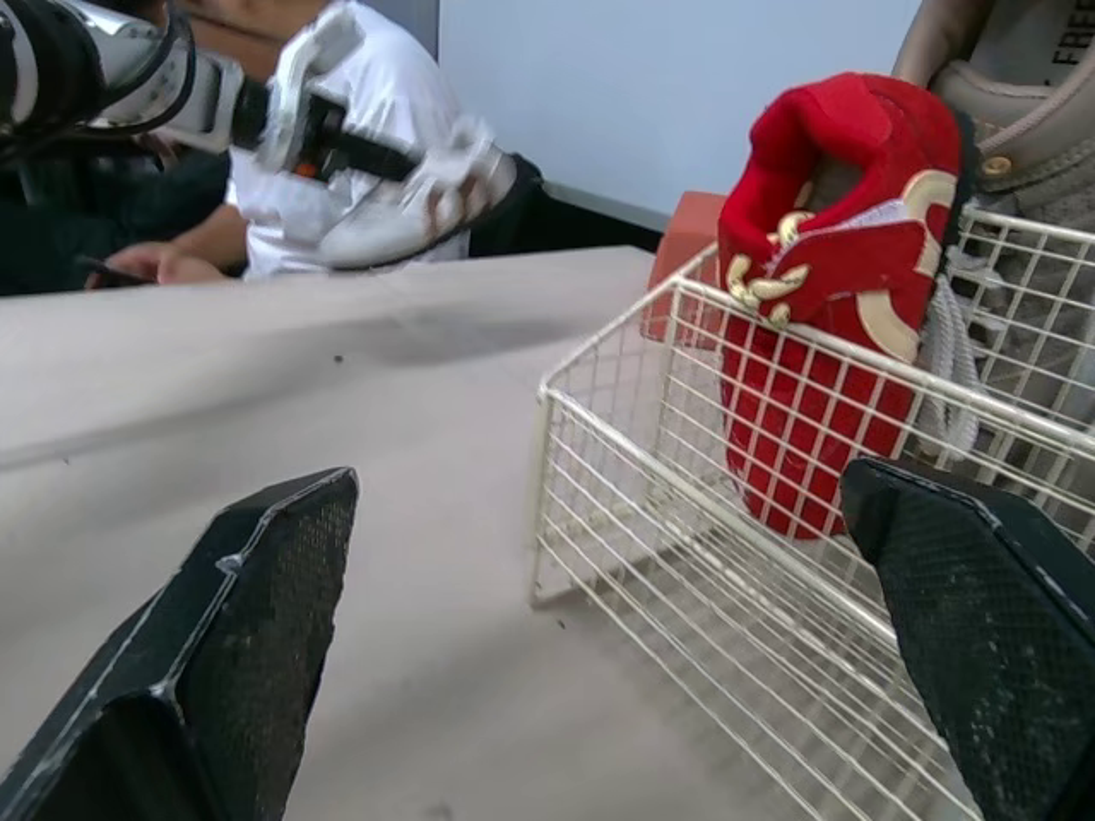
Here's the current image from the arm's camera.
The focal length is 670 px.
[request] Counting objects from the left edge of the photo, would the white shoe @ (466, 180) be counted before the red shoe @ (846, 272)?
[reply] Yes
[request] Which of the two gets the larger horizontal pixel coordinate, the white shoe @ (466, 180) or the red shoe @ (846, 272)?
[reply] The red shoe
